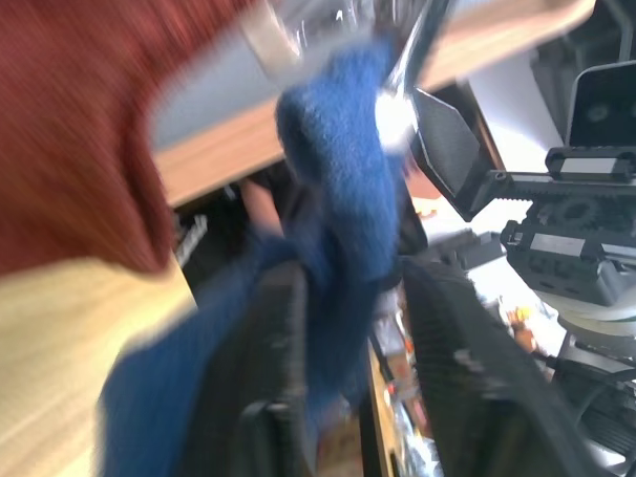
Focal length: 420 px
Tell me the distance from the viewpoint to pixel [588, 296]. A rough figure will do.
about 0.16 m
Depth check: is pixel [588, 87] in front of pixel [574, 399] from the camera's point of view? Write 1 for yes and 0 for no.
1
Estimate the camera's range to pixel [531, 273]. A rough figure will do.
about 0.17 m
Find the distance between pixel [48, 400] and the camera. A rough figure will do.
about 0.23 m
